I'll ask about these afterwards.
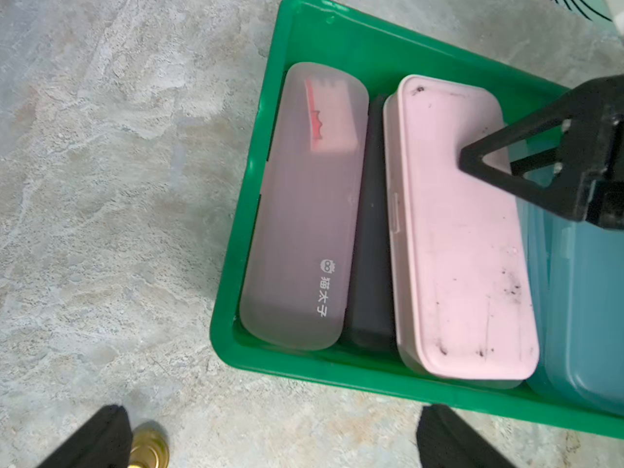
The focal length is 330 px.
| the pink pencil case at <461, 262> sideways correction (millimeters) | right 127 |
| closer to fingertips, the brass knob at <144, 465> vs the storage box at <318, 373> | storage box |
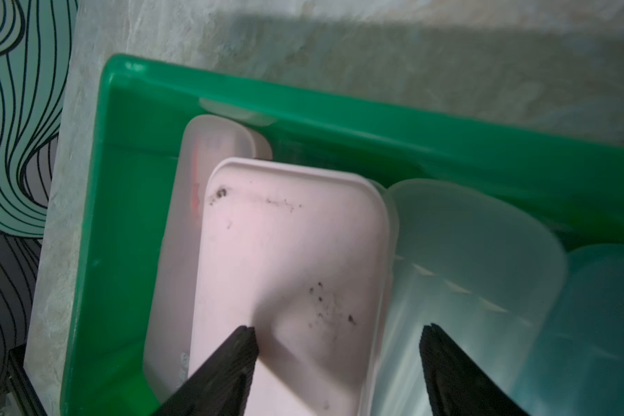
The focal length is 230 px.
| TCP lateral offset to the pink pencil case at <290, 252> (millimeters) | left 16 |
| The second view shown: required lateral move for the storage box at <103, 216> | left |
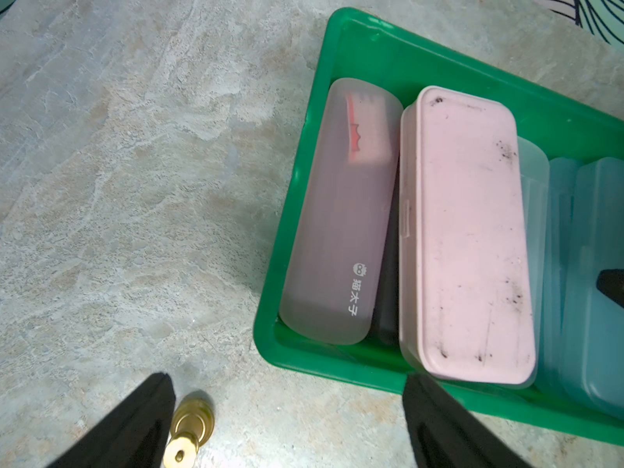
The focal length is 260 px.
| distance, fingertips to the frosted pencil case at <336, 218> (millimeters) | 136 |
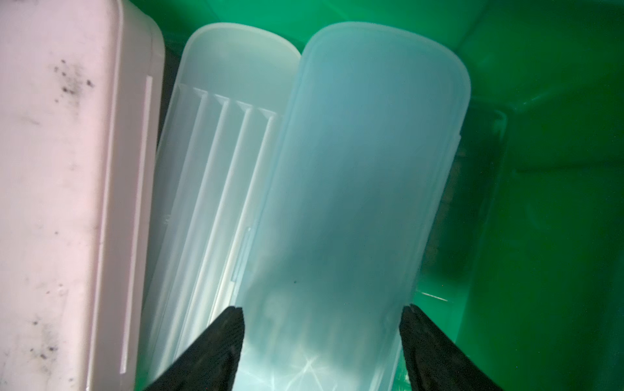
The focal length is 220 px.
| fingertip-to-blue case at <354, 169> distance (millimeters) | 64 |
